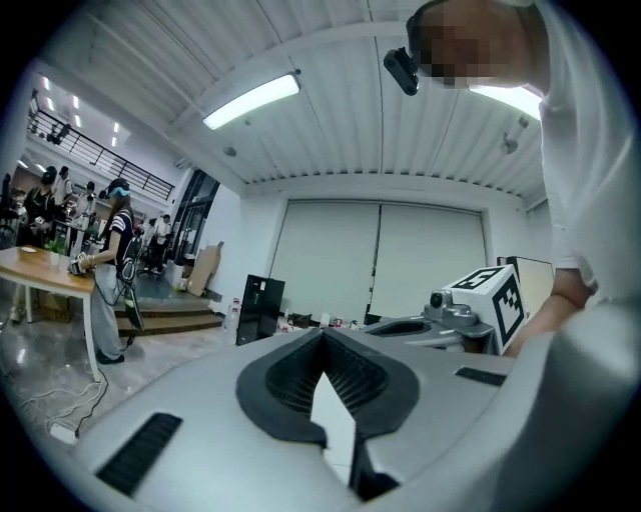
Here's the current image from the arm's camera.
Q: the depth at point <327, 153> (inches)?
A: It's 81.1 inches away.
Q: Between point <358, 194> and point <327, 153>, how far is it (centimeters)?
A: Best guess: 85.5 centimeters.
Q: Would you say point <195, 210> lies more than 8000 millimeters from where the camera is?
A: no
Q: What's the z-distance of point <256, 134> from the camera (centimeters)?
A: 178.6 centimeters, roughly.
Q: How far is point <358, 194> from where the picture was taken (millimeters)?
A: 2485 millimeters from the camera.
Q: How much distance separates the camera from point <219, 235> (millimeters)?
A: It's 3309 millimeters away.
